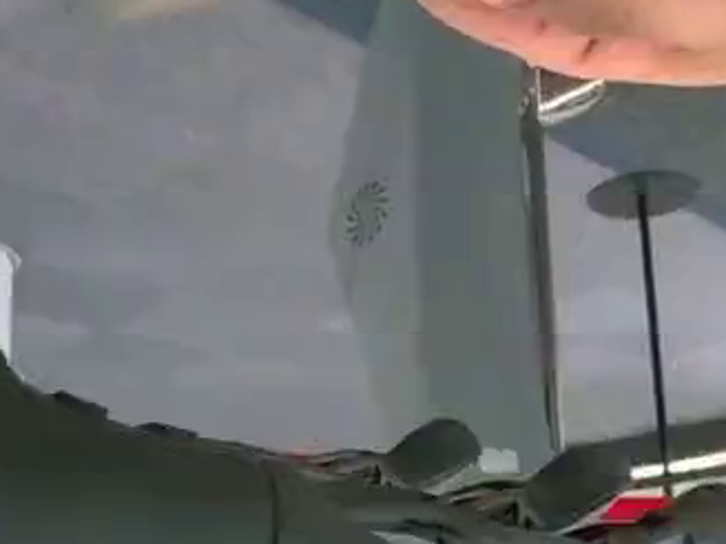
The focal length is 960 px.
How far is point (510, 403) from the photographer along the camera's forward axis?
3.934 ft

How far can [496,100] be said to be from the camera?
1359 millimetres

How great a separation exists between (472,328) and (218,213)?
1.49 meters

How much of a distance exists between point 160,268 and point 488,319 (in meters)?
1.87

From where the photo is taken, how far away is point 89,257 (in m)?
2.87

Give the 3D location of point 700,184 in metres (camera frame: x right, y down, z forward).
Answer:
(0.879, -0.230, 2.391)

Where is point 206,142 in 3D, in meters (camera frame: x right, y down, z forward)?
(-0.331, -0.288, 2.235)

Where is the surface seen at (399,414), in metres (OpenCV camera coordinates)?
(0.049, 0.173, 1.179)

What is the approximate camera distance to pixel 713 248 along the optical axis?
2.79 metres

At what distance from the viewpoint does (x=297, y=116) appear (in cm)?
211.1

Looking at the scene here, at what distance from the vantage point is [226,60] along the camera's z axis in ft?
6.28

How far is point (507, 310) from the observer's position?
124.8cm

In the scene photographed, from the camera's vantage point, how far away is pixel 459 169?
4.197 ft

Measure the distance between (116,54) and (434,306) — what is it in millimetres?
1006

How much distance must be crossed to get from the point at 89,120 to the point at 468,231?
3.818ft

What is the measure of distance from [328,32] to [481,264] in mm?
746

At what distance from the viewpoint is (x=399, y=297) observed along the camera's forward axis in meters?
1.22
